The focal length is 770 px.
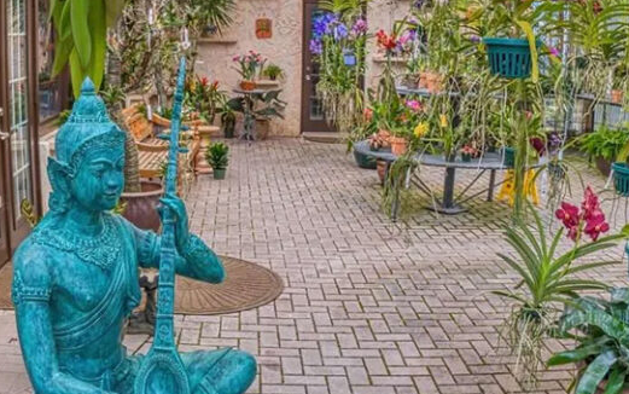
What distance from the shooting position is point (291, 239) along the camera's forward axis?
255 inches

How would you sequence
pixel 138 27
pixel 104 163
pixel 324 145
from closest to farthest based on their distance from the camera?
pixel 104 163 < pixel 138 27 < pixel 324 145

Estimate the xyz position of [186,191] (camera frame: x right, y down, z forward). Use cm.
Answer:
(-133, -6, 800)

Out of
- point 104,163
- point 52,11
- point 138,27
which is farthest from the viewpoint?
point 138,27

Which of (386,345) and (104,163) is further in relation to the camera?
(386,345)

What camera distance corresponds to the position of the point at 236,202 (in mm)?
7812

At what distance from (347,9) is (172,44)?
282 centimetres

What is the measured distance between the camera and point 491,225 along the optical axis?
720 centimetres

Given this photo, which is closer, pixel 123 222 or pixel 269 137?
pixel 123 222

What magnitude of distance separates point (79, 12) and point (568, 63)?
2430 millimetres

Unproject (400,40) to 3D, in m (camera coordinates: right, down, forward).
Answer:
(1.06, -1.94, 9.61)

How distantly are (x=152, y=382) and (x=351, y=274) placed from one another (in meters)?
3.75

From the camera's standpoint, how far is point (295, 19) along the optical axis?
12456mm

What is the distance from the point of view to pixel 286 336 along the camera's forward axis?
174 inches

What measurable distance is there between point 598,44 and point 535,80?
1.57ft

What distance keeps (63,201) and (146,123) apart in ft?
23.8

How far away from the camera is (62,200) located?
78.4 inches

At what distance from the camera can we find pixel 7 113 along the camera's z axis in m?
5.34

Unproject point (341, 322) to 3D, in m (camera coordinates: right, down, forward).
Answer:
(0.16, 0.75, 4.68)

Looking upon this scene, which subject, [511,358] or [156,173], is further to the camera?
[156,173]

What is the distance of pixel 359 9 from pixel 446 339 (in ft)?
24.0

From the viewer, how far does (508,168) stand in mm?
6884

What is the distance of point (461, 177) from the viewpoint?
9.68 meters
